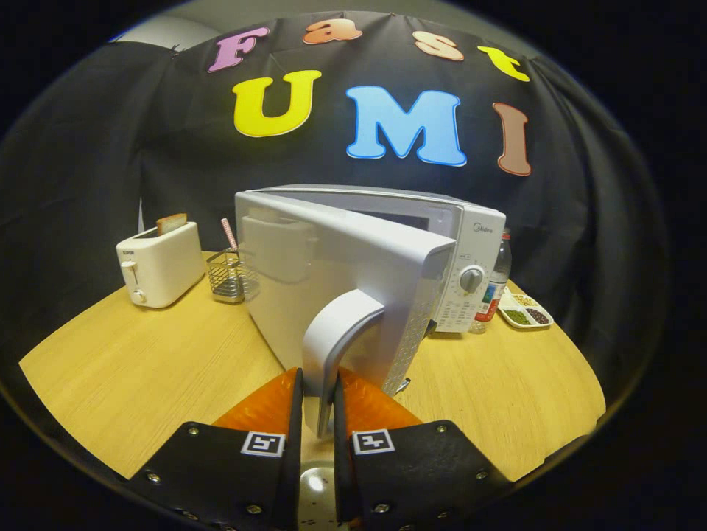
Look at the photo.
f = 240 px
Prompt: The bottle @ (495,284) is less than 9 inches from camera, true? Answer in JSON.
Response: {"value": false}

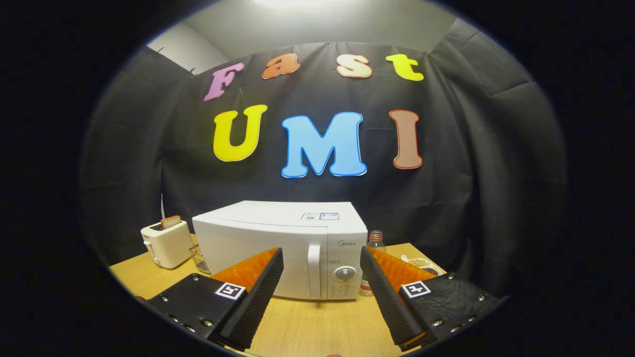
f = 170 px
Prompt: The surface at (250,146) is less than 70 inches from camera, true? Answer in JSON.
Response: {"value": true}

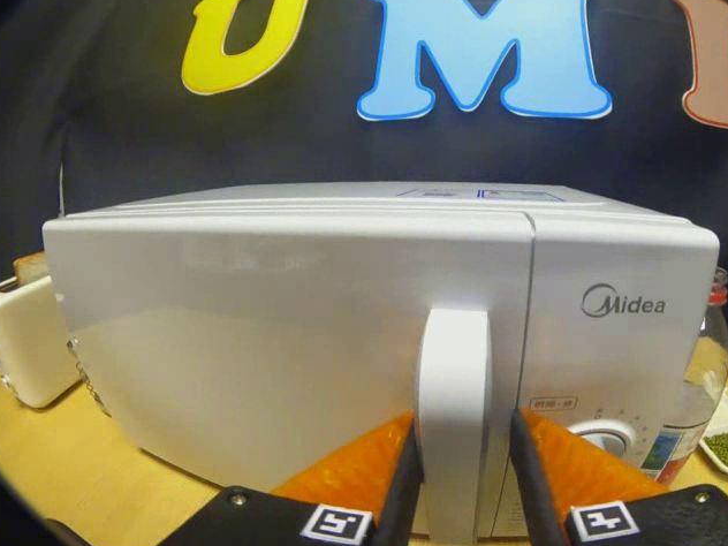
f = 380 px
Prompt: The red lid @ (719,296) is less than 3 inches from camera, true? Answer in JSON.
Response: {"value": false}

